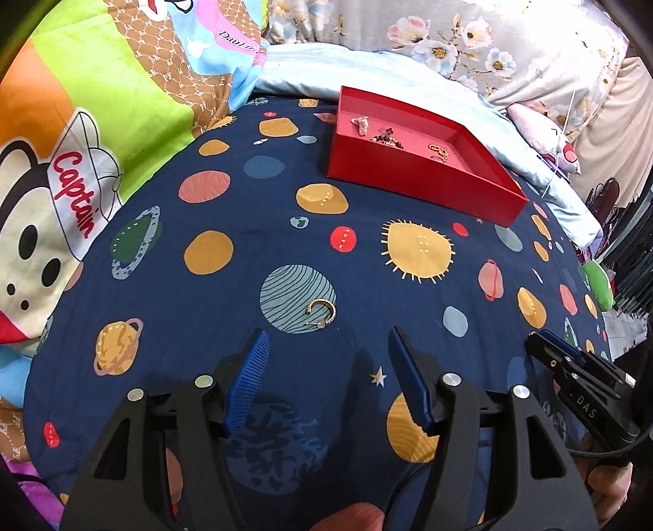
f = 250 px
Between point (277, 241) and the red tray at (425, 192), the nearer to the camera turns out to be point (277, 241).
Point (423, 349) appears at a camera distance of fifteen centimetres.
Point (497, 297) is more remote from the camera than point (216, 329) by six centimetres.
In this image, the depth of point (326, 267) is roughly seventeen centimetres.
